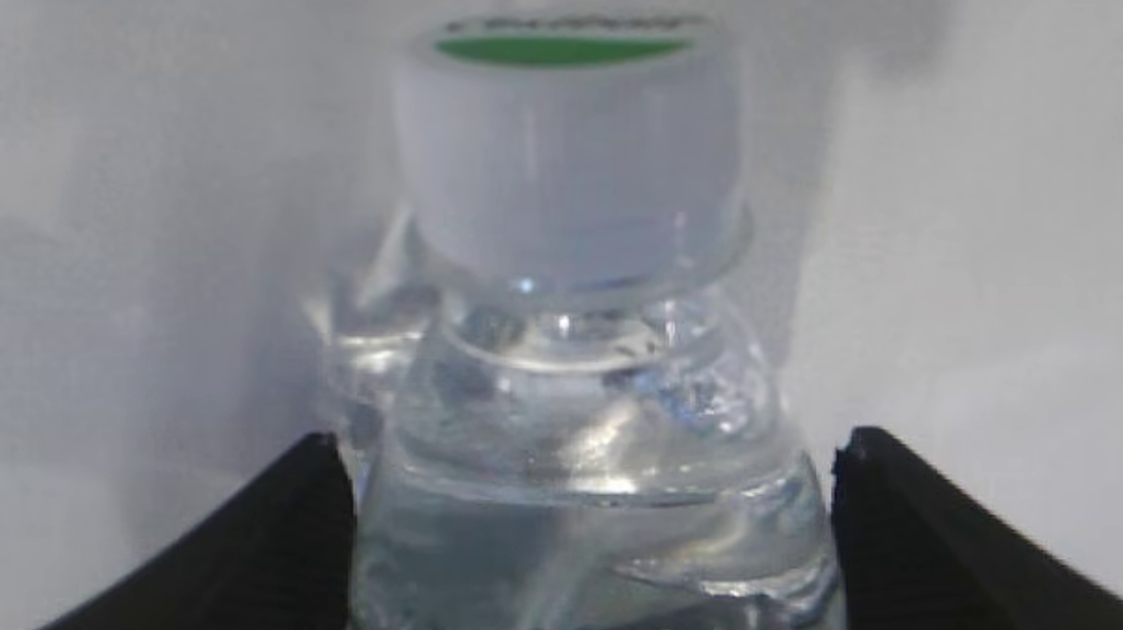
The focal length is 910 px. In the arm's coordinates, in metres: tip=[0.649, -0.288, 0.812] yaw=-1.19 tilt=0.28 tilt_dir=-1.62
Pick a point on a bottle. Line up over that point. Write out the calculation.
Bottle: pixel (577, 240)
Going straight down, the gripper lands at: (589, 458)
Gap right in the image ≈ 0.002 m
Gap up in the image ≈ 0.026 m
Image right, in the arm's axes = (cos(yaw), sin(yaw)) = (cos(-1.19), sin(-1.19)) = (0.372, -0.928)
Image up, in the arm's axes = (-sin(yaw), cos(yaw)) = (0.928, 0.372)
Move = gap right · image right + gap up · image up = 0.002 · (0.372, -0.928) + 0.026 · (0.928, 0.372) = (0.025, 0.008) m
New position = tip + move = (0.649, -0.288) + (0.025, 0.008) = (0.674, -0.280) m
Length of the move = √(0.025² + 0.008²) = 0.026 m
Lined up to begin with (within 0.02 m)? 0.026 ≥ 0.02, so no
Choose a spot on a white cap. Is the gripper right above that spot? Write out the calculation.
White cap: pixel (568, 138)
Going straight down, the gripper lands at: (589, 458)
Gap right in the image ≈ 0.001 m
Gap up in the image ≈ 0.040 m
Image right, in the arm's axes = (cos(yaw), sin(yaw)) = (cos(-1.19), sin(-1.19)) = (0.372, -0.928)
Image up, in the arm's axes = (-sin(yaw), cos(yaw)) = (0.928, 0.372)
Move = gap right · image right + gap up · image up = 0.001 · (0.372, -0.928) + 0.040 · (0.928, 0.372) = (0.037, 0.014) m
New position = tip + move = (0.649, -0.288) + (0.037, 0.014) = (0.686, -0.274) m
Length of the move = √(0.037² + 0.014²) = 0.040 m
Lined up (within 0.02 m)? 0.040 ≥ 0.02, so no
